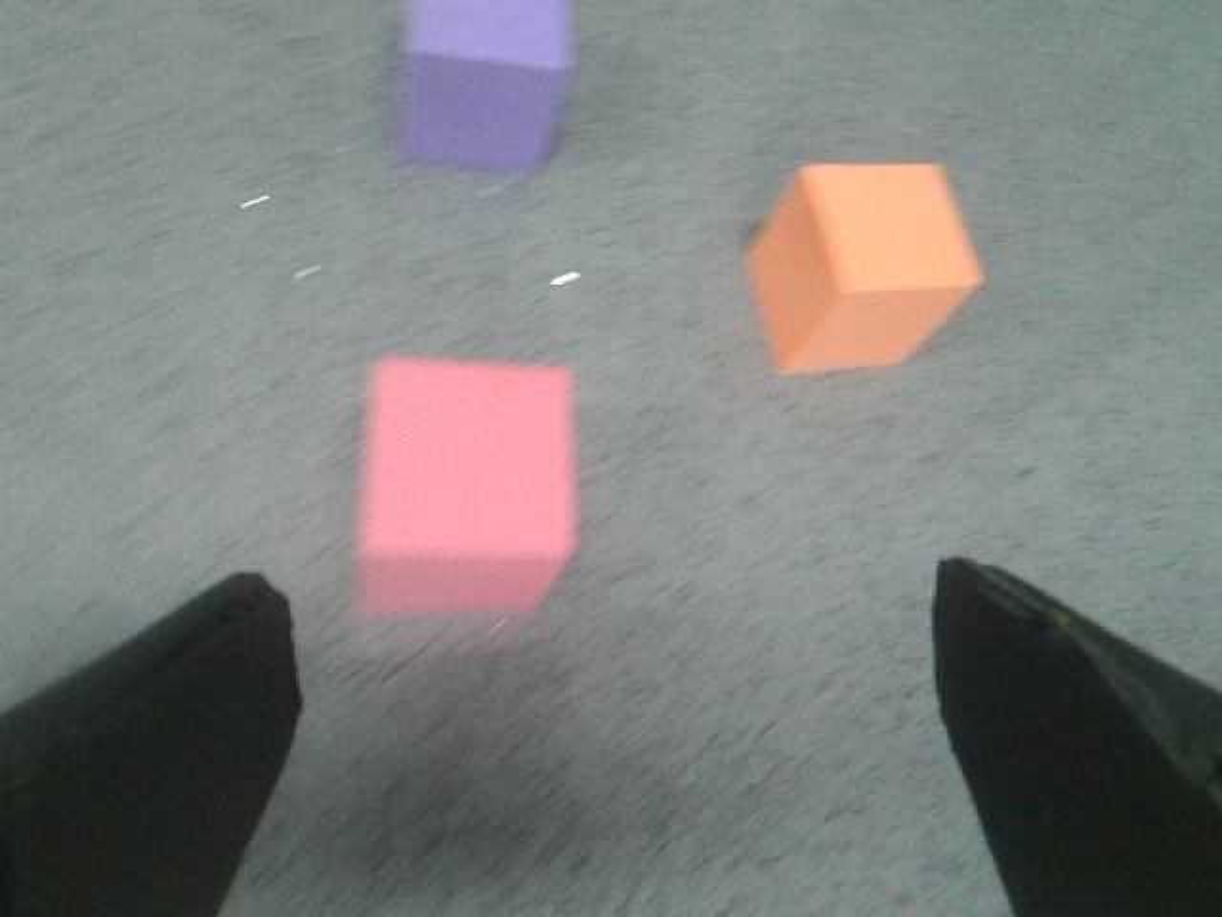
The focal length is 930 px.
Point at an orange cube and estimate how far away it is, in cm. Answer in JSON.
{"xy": [863, 262], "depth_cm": 35.4}
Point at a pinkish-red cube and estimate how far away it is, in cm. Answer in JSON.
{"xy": [468, 488], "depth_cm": 27.3}
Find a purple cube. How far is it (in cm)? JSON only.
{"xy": [489, 62], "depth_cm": 35.6}
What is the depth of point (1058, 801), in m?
0.080
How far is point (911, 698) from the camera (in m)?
0.342
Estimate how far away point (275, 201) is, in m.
0.374
